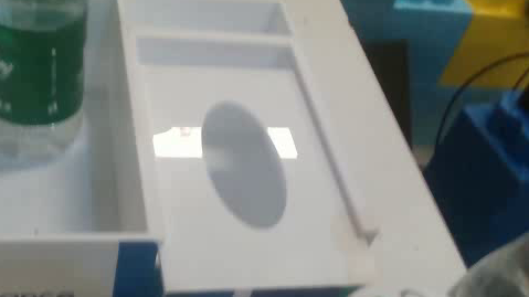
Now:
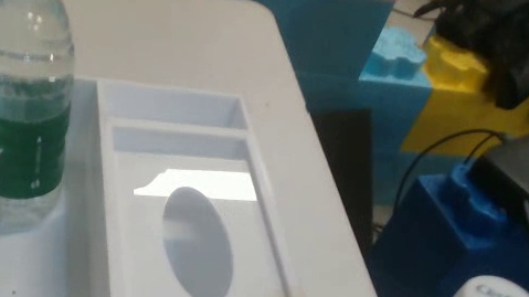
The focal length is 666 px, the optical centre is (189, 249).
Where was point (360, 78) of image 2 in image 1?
[395, 6]
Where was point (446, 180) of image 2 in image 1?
[495, 109]
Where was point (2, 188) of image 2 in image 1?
[16, 113]
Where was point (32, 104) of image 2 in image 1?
[43, 7]
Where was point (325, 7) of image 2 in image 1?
out of view
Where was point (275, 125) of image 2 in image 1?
[316, 42]
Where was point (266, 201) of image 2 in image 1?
[320, 114]
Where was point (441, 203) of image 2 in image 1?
[490, 134]
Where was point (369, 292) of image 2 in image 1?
[435, 218]
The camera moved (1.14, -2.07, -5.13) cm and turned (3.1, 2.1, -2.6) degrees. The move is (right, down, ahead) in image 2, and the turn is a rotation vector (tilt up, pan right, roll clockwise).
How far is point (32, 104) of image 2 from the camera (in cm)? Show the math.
Same point in image 1: (43, 7)
Lens distortion: small
Corrected for the turn = (43, 7) rotated by (-3.1, -2.1, 2.6) degrees = (30, 38)
Disparity in y = 38 - 104 = -66 px
Pixels from centre = 38 - 249 = -211 px
Depth = (focal length * move down - pixels from centre * move ahead) / disparity = (666 * (-2.07) - (-211) * (-5.13)) / (-66) = (-1378.62 - 1082.43) / (-66) = -2461.05 / (-66) = 37.3 cm
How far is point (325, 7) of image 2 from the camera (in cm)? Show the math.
Same point in image 1: out of view, so can't triangulate
Depth by eye: about 107.9 cm
